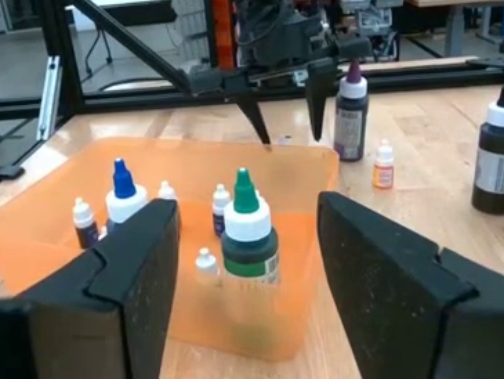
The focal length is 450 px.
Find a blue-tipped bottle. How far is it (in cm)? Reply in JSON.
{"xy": [126, 198], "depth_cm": 29.7}
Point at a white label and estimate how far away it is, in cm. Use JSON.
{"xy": [500, 166], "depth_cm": 37.5}
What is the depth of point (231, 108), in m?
0.734
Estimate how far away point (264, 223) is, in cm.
26.1
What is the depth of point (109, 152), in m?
0.443
